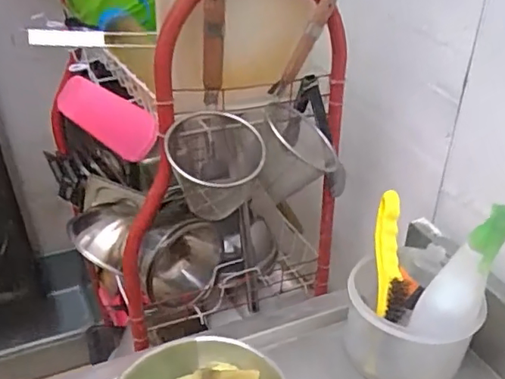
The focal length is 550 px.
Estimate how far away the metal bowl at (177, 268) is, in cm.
97.5
